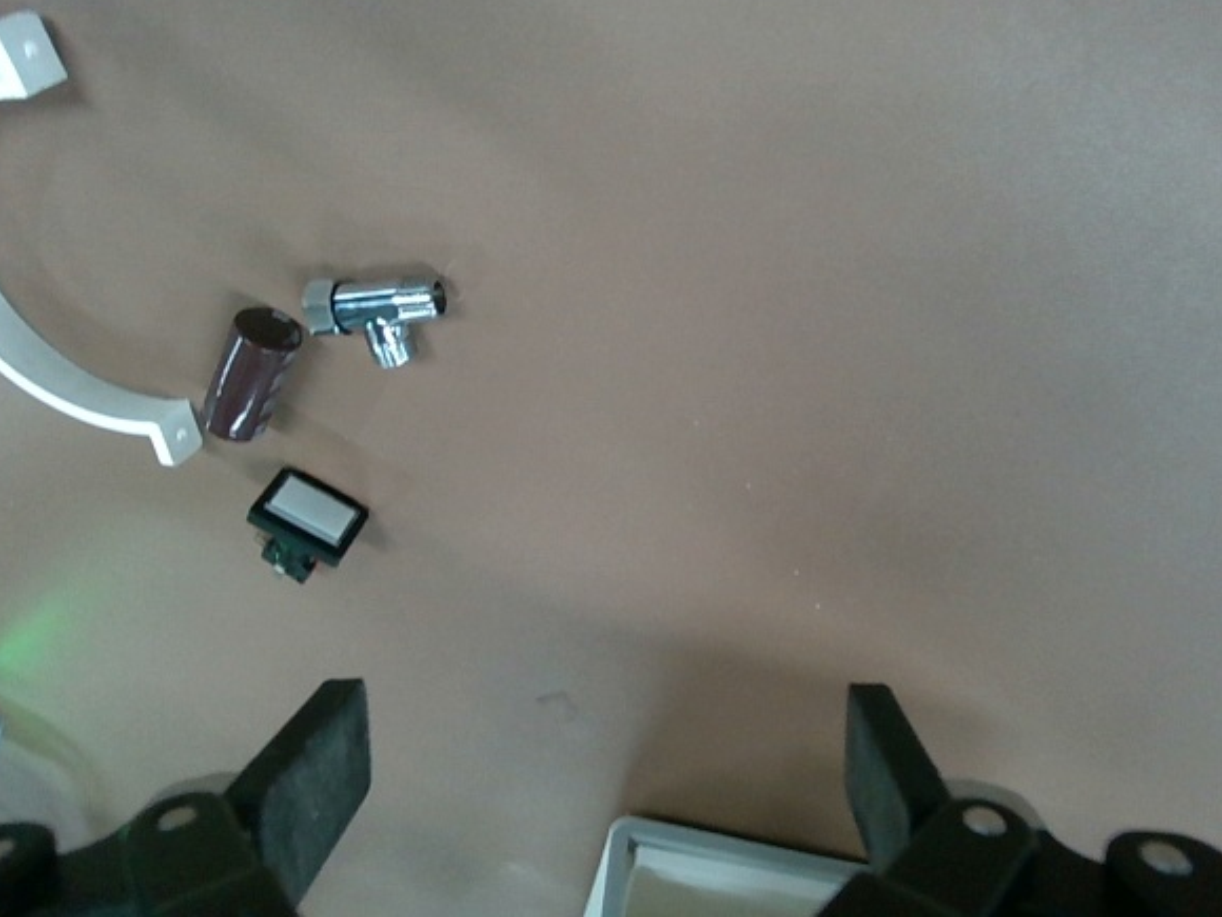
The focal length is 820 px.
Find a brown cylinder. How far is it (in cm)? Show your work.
Pixel: (249, 376)
Edge pixels: (222, 439), (276, 311)
Size in pixels = sqrt((276 - 222)**2 + (439 - 311)**2) = 139 px
True size ~ 6.7 cm
Distance = focal length * true size / size in pixels = 820 * 6.7 / 139 = 39.5 cm
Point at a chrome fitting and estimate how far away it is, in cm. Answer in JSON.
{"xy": [378, 304], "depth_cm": 34.5}
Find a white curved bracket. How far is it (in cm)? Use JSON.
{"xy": [64, 380], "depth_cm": 39.4}
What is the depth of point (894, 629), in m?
0.432
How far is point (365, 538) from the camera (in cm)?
44.1
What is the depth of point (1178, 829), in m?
0.491
